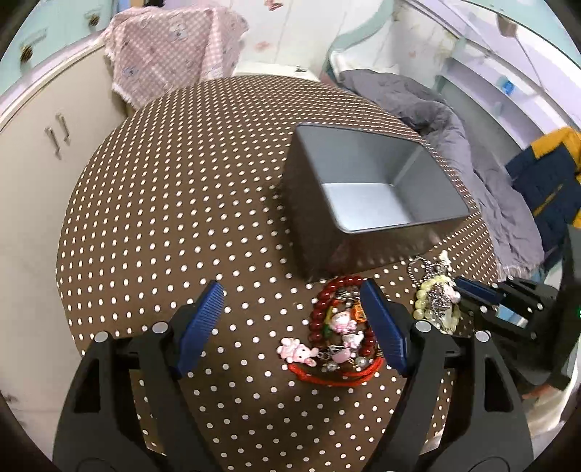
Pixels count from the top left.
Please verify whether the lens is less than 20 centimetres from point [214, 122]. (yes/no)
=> No.
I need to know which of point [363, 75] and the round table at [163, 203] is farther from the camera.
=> Point [363, 75].
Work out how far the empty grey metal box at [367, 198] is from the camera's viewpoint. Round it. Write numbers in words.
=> Twenty-two centimetres.
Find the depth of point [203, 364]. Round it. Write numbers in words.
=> Eleven centimetres.
